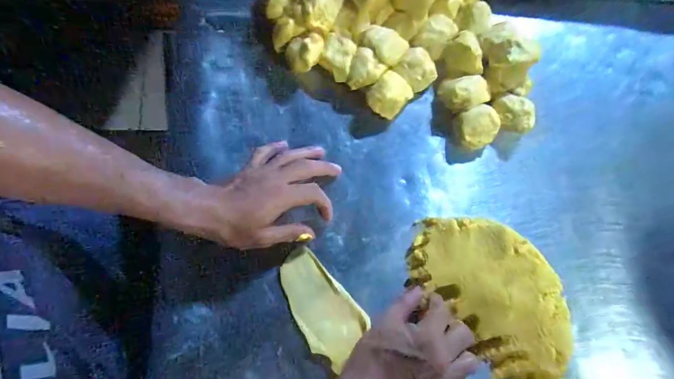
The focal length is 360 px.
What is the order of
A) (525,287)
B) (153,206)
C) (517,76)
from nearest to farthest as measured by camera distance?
1. (153,206)
2. (525,287)
3. (517,76)

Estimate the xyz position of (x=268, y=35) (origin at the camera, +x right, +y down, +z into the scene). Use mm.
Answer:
(-90, -202, 476)

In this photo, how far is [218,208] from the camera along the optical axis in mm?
372

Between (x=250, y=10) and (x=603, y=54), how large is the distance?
0.49 meters

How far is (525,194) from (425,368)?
0.26 meters

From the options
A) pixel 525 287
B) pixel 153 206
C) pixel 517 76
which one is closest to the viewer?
pixel 153 206

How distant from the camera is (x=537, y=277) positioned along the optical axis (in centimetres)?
40.5

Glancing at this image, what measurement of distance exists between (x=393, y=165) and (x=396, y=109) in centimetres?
7.2

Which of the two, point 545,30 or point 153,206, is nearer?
point 153,206

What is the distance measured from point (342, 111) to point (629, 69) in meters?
0.40

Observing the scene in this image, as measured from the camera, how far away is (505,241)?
1.369 feet

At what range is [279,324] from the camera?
42.6cm

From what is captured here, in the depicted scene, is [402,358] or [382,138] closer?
[402,358]

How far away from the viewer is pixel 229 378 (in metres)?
0.40

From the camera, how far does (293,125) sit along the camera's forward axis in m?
0.48

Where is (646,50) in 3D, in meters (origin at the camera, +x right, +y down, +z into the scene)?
(0.427, -0.191, 0.500)

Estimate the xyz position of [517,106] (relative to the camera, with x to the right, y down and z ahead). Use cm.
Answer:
(22.6, -10.4, 45.5)

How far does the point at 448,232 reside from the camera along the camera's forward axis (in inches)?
17.11

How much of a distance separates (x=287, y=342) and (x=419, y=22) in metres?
0.42

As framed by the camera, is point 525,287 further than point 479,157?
No

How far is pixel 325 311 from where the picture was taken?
427 millimetres

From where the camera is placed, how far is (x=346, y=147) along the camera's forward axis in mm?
473

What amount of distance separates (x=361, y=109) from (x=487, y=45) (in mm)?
177
